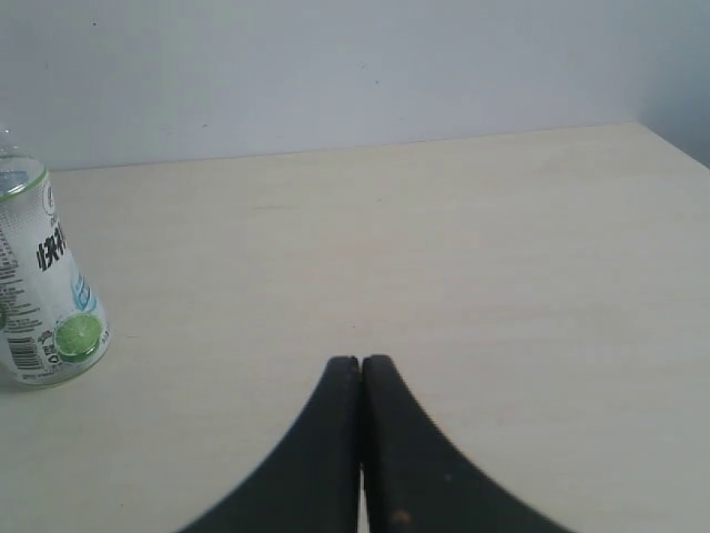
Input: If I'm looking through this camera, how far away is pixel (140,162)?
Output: Roughly 0.660 metres.
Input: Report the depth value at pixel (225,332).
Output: That's 0.391 metres.
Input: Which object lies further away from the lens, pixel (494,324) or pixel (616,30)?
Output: Pixel (616,30) sits farther back.
